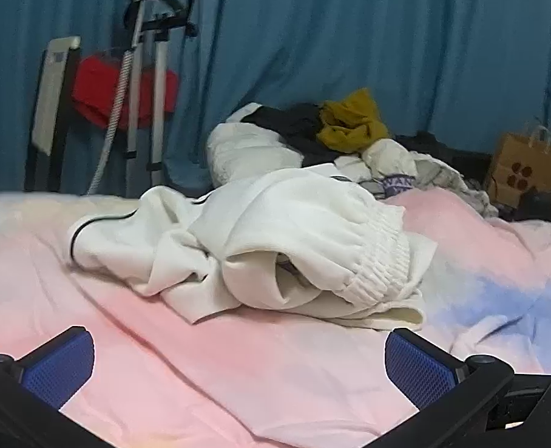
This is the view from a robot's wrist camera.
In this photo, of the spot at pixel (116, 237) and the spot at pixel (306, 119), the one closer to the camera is the spot at pixel (116, 237).
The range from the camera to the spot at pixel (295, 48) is 164cm.
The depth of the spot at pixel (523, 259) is 68cm.
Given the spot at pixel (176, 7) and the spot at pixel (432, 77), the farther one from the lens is the spot at pixel (432, 77).
